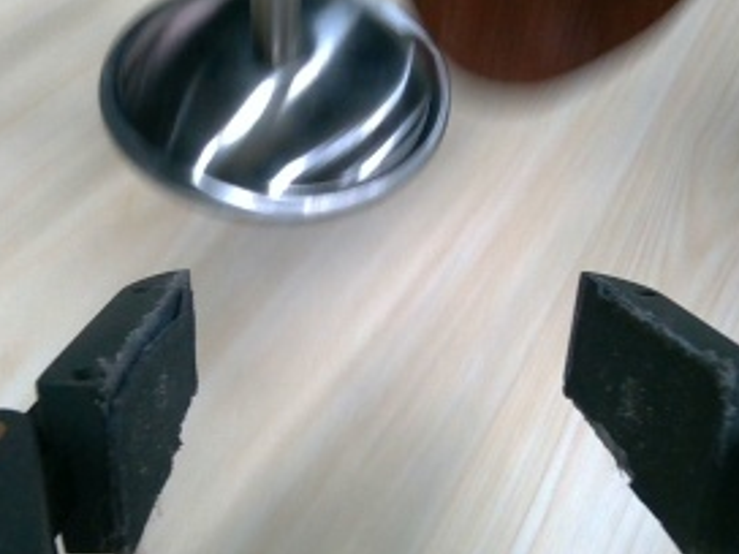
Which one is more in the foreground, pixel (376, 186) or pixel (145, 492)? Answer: Pixel (145, 492).
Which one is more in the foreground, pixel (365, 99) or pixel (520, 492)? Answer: Pixel (520, 492).
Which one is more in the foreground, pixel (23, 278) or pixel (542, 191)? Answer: Pixel (23, 278).
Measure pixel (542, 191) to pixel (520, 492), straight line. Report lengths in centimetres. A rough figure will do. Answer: Approximately 12 centimetres.
